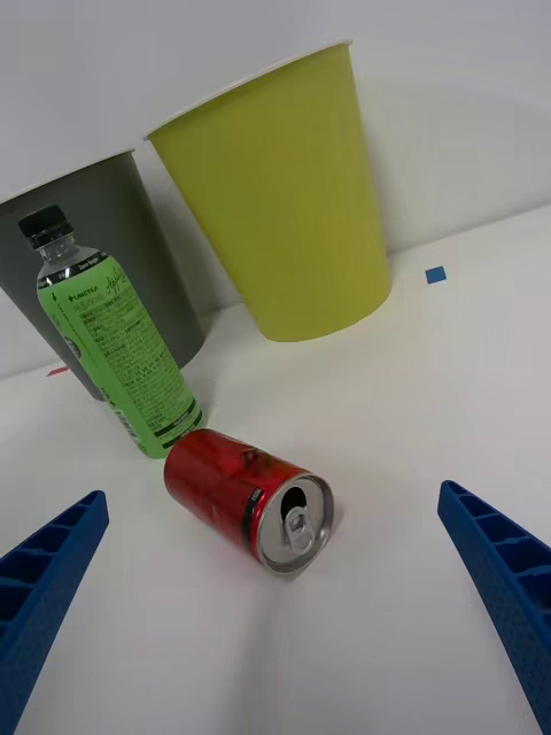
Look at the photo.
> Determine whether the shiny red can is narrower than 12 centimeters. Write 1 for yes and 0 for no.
1
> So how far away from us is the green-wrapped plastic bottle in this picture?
Around 32.6 centimeters.
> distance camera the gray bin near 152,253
Depth: 48.5 centimeters.
